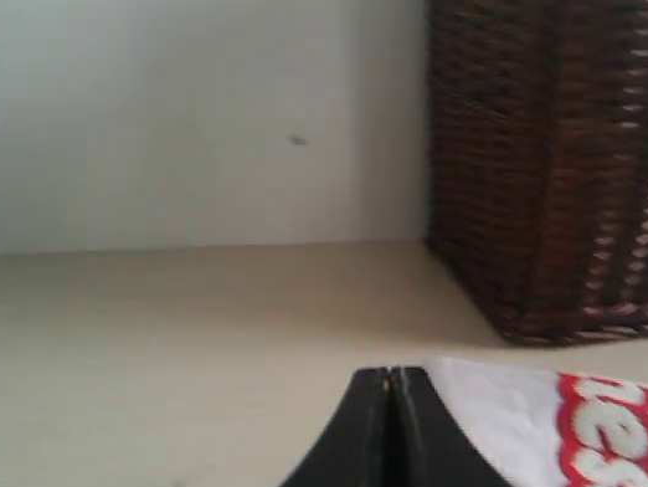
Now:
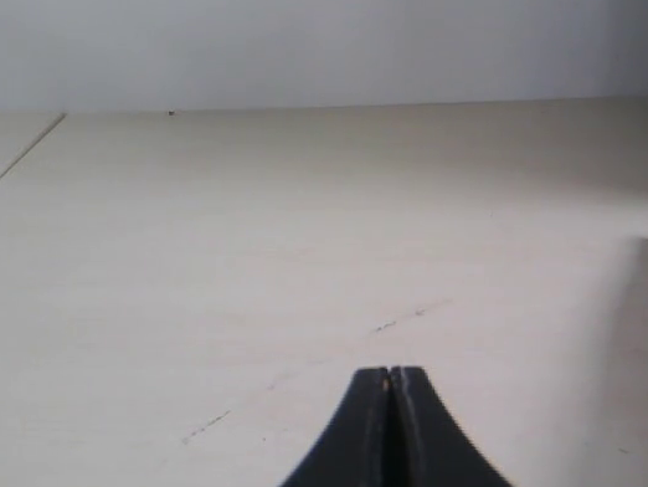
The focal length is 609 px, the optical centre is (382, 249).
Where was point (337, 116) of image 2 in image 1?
[94, 264]
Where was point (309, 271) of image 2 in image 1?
[52, 449]
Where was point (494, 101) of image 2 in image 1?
[261, 246]
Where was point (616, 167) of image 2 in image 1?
[369, 309]
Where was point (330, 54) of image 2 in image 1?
[87, 202]
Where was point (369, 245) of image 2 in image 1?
[124, 411]
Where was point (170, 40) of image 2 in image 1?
out of view
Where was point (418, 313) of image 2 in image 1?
[177, 484]
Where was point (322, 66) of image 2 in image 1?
[77, 214]
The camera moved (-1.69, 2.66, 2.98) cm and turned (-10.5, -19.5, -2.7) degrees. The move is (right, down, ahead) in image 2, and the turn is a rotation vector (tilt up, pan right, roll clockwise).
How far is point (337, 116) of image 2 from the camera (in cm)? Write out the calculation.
Same point in image 1: (94, 264)
Lens distortion: small
Without the rotation = (94, 264) rotated by (10.5, 19.5, 2.7) degrees = (320, 146)
Disparity in y = 146 - 116 = 30 px
Pixels from centre = 146 - 249 = -103 px
Depth = (focal length * move down - pixels from centre * move ahead) / disparity = (609 * 2.66 - (-103) * 2.98) / 30 = (1619.94 - (-306.94)) / 30 = 1926.88 / 30 = 64.2 cm
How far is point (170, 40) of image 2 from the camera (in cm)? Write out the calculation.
Same point in image 1: out of view, so can't triangulate
Depth ~ 64.0 cm
